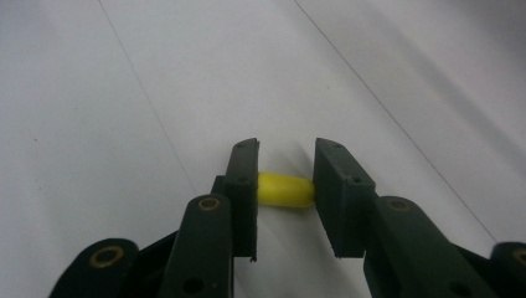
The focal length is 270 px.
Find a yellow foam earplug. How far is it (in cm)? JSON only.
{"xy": [283, 190], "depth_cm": 10.0}
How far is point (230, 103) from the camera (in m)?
0.126
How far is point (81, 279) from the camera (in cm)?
5.0
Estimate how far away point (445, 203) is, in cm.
11.1
